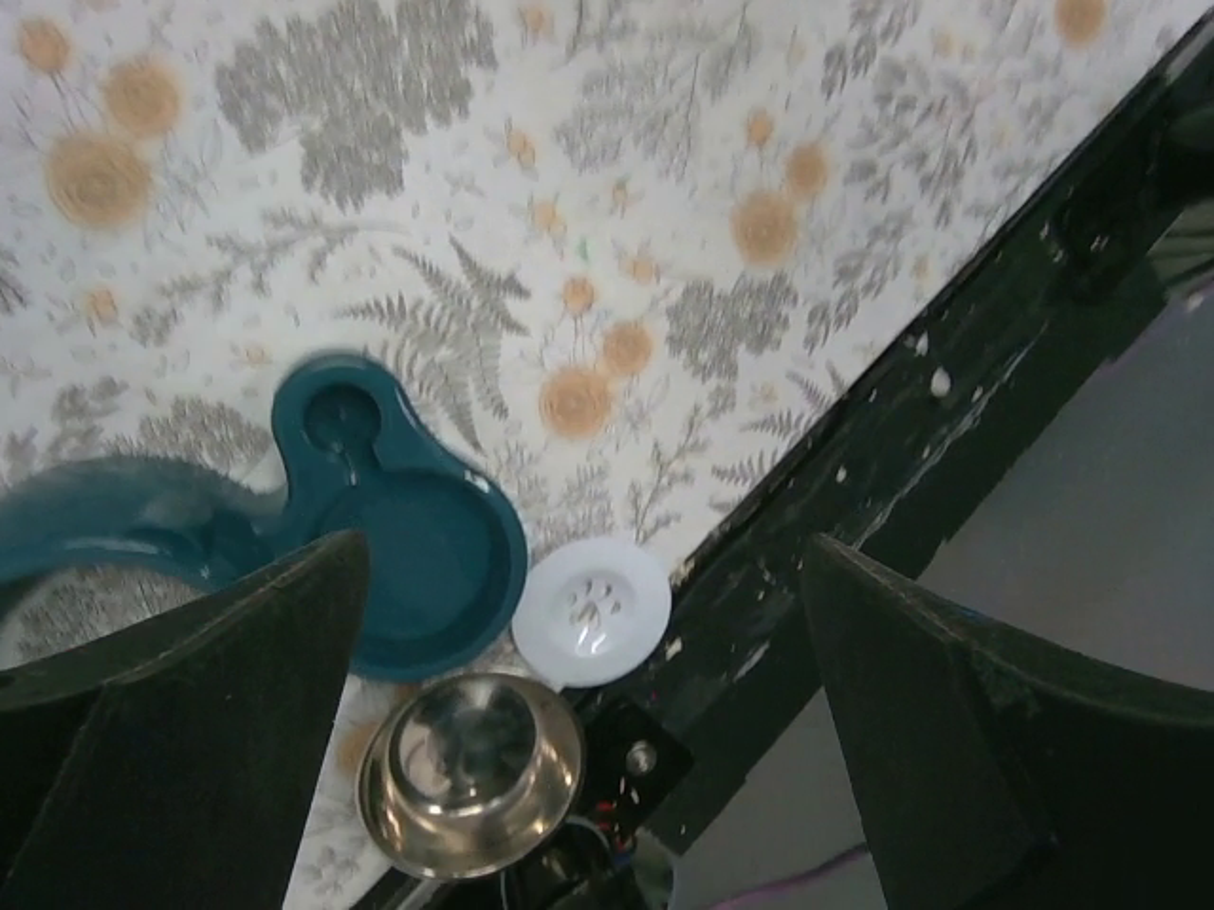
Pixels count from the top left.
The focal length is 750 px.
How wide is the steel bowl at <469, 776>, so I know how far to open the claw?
11.7 cm.
